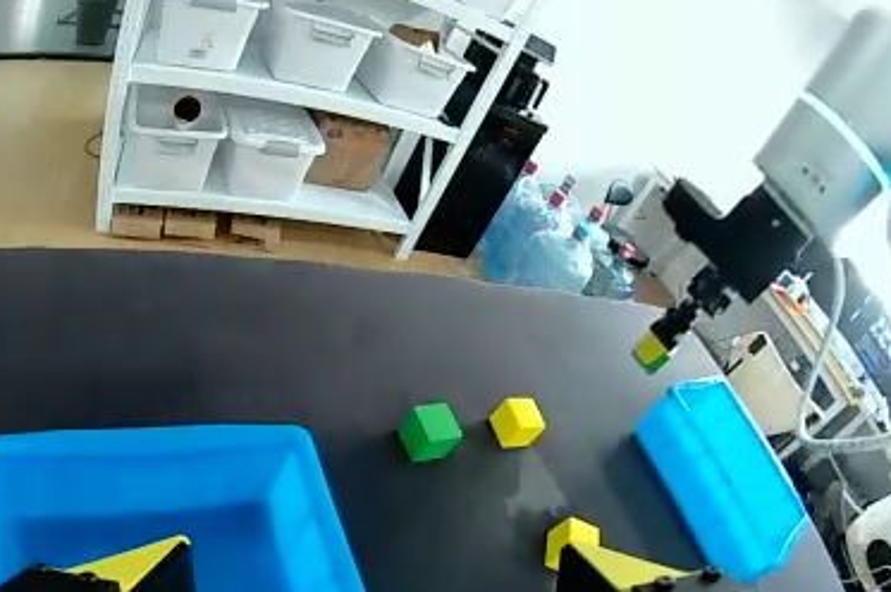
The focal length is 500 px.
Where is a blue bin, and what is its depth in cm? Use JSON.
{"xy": [720, 471], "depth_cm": 40.0}
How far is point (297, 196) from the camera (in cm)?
163.7
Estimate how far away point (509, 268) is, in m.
1.962
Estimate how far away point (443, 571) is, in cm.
30.7
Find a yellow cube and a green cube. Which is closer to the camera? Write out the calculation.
Yellow cube: pixel (519, 423), depth ≈ 38.9 cm
Green cube: pixel (433, 430), depth ≈ 34.9 cm
Compare the depths: 34.9 < 38.9
Closer: green cube
